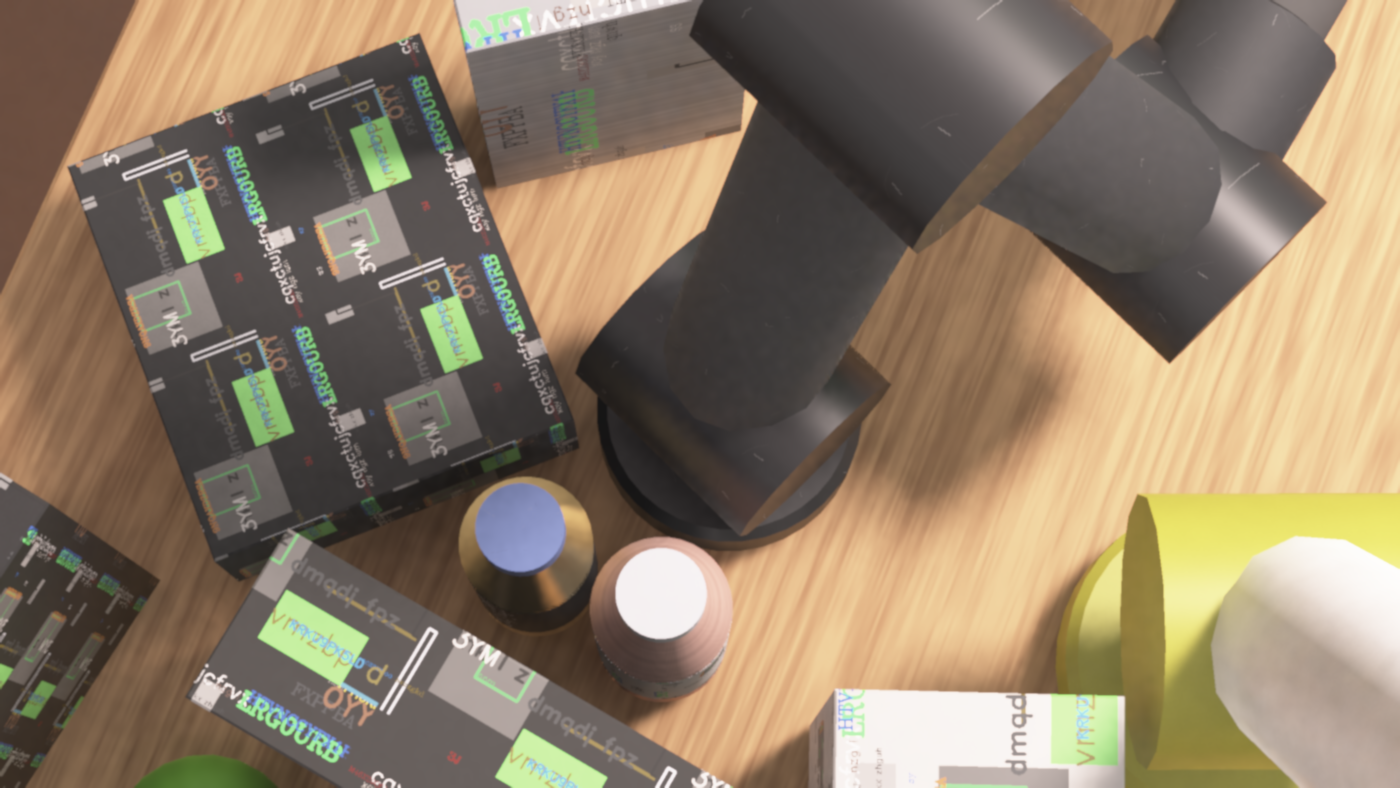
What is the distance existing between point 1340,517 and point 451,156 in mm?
350

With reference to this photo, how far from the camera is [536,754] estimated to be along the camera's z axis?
0.875m

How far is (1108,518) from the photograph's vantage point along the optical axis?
109.6cm

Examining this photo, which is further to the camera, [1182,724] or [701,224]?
[701,224]

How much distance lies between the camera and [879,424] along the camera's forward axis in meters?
1.102

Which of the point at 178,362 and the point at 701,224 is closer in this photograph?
the point at 178,362

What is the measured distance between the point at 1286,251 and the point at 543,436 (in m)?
0.303

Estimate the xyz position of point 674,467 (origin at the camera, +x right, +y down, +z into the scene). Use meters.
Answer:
(-0.009, 0.026, 1.002)

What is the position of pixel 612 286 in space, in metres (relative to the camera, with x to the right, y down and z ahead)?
(-0.034, -0.042, 1.110)

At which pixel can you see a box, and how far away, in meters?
(324,307), 1.044 meters

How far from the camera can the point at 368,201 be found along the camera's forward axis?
3.450 feet

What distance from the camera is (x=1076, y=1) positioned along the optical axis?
1134 millimetres

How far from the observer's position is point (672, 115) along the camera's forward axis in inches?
42.38

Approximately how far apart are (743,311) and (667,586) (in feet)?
0.371

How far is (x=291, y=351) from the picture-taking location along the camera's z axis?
3.415 ft

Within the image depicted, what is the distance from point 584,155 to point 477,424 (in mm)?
126

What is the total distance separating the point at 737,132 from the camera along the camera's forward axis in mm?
1122

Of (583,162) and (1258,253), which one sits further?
(583,162)
